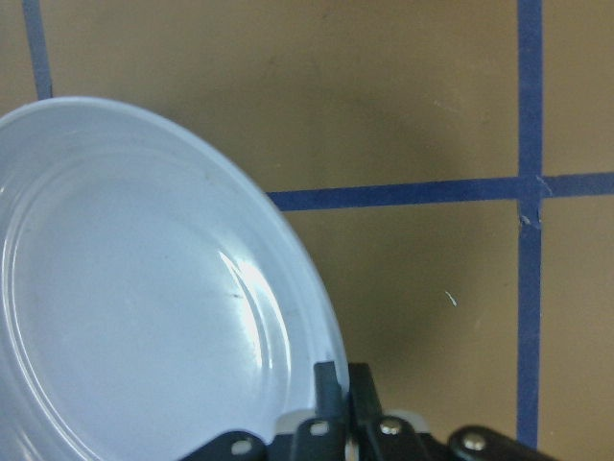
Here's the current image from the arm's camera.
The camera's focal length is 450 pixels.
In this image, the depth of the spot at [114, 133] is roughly 167 mm.
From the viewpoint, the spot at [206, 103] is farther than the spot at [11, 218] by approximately 32 mm.
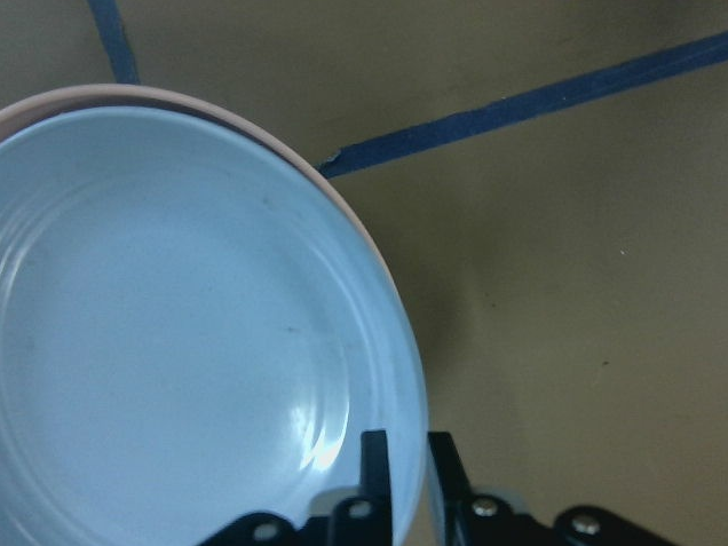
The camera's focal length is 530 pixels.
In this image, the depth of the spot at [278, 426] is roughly 202 mm.
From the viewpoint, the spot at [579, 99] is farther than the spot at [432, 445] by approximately 54 mm.
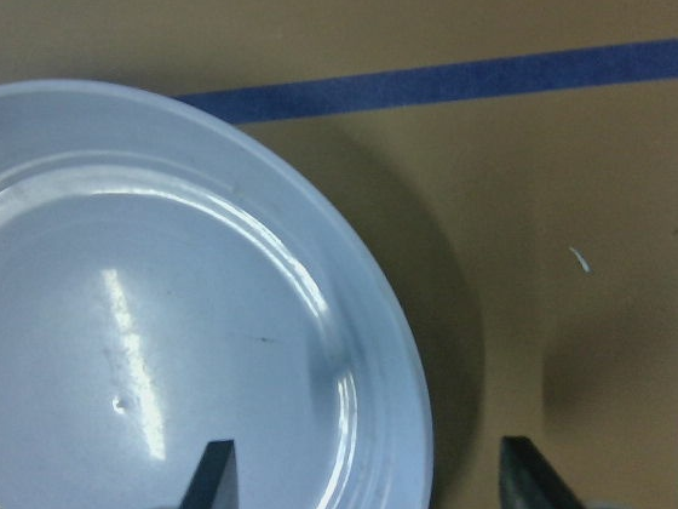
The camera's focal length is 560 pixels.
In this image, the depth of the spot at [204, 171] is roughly 160 mm.
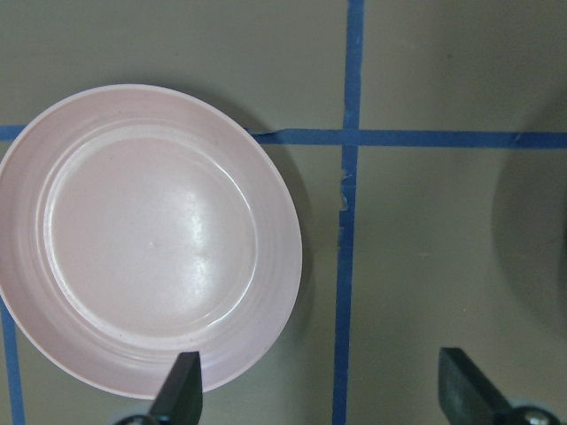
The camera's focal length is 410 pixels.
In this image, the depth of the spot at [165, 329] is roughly 285 mm.
